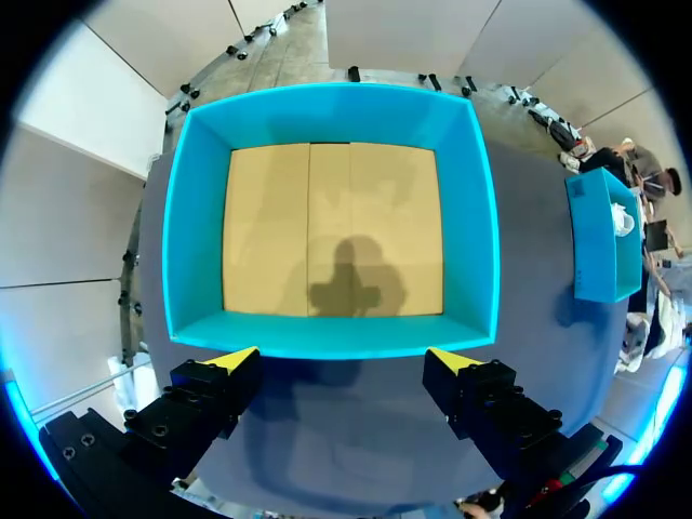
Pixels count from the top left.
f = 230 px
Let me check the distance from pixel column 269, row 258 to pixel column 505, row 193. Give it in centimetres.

44.5 cm.

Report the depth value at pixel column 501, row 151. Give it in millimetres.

347 mm.

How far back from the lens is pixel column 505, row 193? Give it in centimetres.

34.6 cm.

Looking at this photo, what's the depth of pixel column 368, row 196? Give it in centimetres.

33.9 cm.

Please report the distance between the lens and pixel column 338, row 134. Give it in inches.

12.4 in.

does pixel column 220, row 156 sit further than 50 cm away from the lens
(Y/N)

N.

